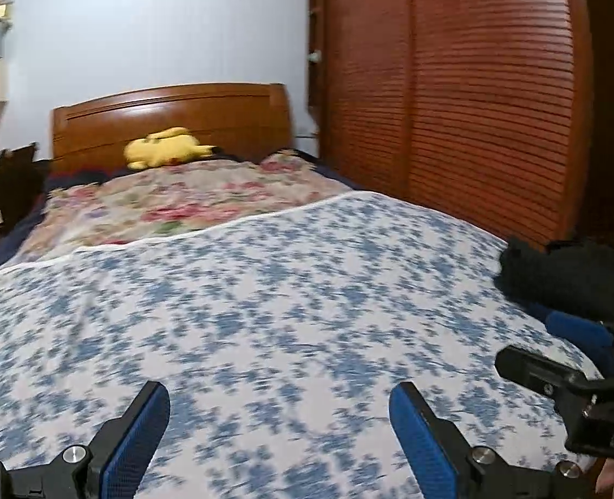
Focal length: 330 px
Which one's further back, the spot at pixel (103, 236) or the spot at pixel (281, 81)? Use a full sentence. Measured from the camera, the farther of the spot at pixel (103, 236) and the spot at pixel (281, 81) is the spot at pixel (281, 81).
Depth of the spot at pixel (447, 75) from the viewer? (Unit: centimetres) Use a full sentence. The spot at pixel (447, 75) appears at a camera distance of 88.9 centimeters.
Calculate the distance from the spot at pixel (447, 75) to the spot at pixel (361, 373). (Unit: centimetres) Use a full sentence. The spot at pixel (447, 75) and the spot at pixel (361, 373) sit about 95.3 centimeters from each other.
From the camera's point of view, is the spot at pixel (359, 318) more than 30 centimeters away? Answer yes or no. Yes
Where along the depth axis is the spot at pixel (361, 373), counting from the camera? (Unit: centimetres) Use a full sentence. The spot at pixel (361, 373) has a depth from the camera of 38.8 centimeters.
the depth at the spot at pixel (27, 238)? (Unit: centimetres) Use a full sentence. From where the picture was taken, the spot at pixel (27, 238) is about 82.8 centimeters away.
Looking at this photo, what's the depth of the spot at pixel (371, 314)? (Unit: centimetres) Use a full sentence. The distance from the camera to the spot at pixel (371, 314) is 51.1 centimeters.
